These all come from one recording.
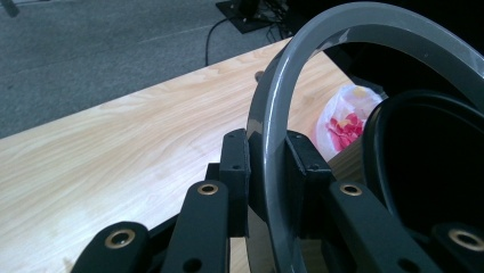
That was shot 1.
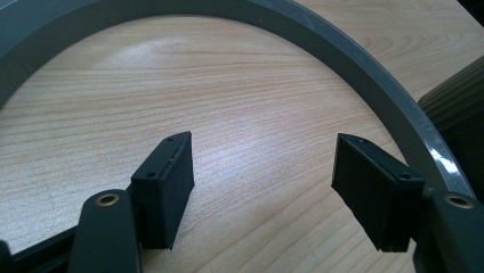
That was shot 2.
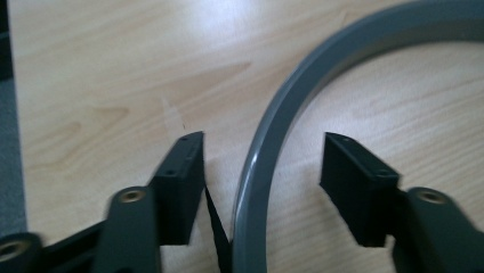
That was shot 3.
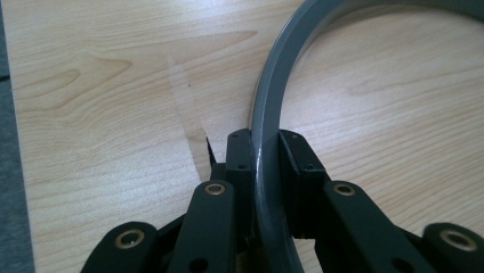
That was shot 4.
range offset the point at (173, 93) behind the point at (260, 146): 4.0cm
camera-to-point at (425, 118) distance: 13.7cm
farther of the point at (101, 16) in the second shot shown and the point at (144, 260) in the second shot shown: the point at (101, 16) in the second shot shown
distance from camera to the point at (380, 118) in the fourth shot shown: 13.5cm
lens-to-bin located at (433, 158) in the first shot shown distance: 31.3cm
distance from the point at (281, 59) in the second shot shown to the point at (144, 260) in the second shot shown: 14.3cm
